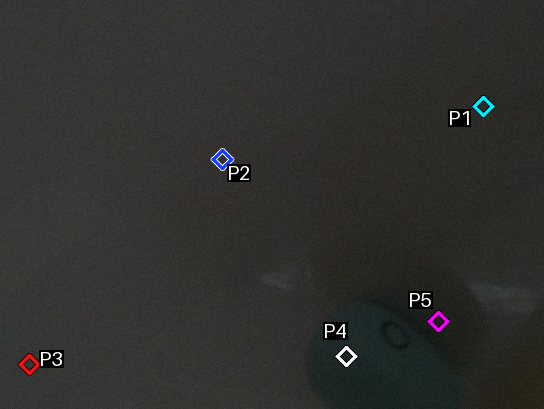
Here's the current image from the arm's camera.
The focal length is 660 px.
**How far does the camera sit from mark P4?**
0.080 m.

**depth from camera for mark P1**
That's 0.069 m.

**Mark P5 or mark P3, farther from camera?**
Mark P3.

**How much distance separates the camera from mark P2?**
It's roughly 0.090 m from the lens.

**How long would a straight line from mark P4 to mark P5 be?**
Best guess: 0.014 m.

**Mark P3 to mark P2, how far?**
Approximately 0.084 m.

